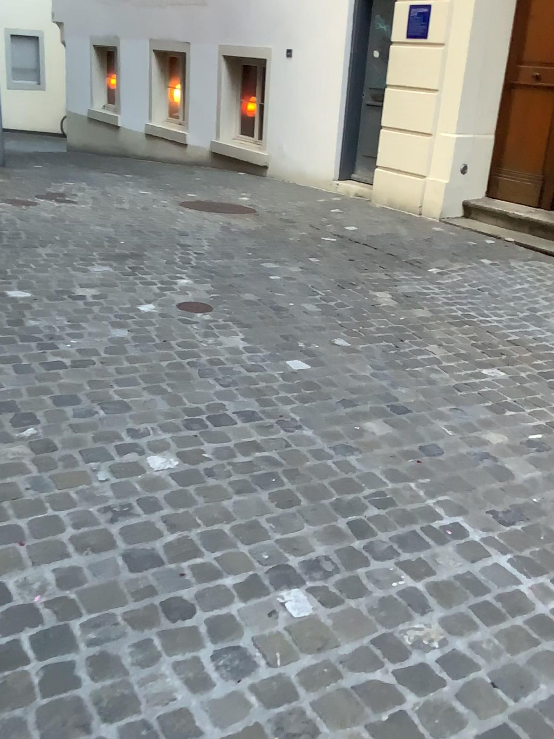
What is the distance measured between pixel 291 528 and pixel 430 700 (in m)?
0.65

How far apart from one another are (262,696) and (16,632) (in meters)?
0.54

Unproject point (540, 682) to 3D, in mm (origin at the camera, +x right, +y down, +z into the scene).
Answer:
(593, 700, 1718)

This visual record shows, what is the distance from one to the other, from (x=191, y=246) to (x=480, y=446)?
2.67 m

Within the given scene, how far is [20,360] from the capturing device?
2.95 metres

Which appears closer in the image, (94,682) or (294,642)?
(94,682)

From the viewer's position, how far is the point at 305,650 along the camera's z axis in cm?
172

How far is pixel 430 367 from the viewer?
3469 mm

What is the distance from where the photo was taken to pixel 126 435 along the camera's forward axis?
2516 millimetres

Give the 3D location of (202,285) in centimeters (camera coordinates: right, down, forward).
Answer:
(-41, -46, 414)

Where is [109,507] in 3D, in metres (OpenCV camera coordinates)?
(-0.46, 0.38, 2.13)

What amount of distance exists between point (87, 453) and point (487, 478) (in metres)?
1.32

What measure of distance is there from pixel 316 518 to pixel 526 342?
7.22 feet

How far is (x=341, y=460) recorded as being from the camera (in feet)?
8.42

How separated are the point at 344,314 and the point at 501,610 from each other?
2317 millimetres

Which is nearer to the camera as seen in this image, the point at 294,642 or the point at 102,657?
the point at 102,657

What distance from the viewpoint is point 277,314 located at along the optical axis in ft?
12.8

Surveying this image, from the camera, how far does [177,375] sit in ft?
9.93

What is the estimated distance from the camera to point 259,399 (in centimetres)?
292

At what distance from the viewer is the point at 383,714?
1.59 meters
